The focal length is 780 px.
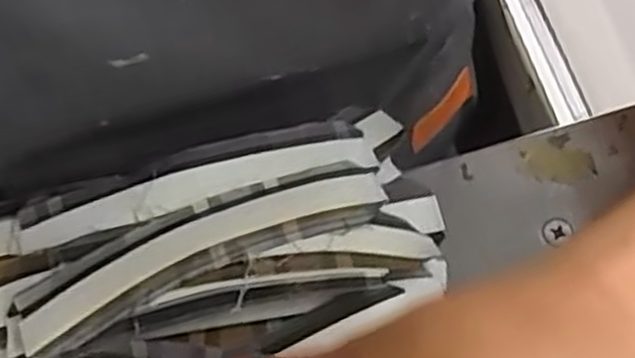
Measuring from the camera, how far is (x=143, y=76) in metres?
0.28

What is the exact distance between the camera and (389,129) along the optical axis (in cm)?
32.9

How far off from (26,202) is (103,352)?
73mm

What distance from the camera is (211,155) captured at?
30.9cm

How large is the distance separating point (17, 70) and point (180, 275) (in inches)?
3.43

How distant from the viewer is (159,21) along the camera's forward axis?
10.40 inches

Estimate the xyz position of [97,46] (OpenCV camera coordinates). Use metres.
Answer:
(-0.072, -0.044, 0.265)

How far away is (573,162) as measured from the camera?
0.32 m

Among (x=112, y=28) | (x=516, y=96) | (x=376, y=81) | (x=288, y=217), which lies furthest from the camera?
(x=516, y=96)

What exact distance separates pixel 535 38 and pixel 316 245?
0.26 m

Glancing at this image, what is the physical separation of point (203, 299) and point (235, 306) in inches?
0.50

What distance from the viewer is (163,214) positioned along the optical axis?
0.980ft

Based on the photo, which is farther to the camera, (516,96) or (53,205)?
(516,96)

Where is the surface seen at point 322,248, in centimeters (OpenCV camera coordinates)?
(0.2, 2.5, 28.2)

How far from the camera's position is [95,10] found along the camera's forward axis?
0.833 ft

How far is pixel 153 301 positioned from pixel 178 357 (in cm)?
2.1

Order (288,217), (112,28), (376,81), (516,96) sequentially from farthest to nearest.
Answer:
1. (516,96)
2. (376,81)
3. (288,217)
4. (112,28)

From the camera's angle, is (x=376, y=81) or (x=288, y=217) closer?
(x=288, y=217)

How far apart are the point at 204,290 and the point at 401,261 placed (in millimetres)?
71

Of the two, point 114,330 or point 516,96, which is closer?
point 114,330

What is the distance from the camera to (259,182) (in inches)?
11.89

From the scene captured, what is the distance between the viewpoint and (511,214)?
31.0 cm

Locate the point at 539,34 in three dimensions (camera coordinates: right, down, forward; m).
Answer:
(0.139, -0.090, 0.477)
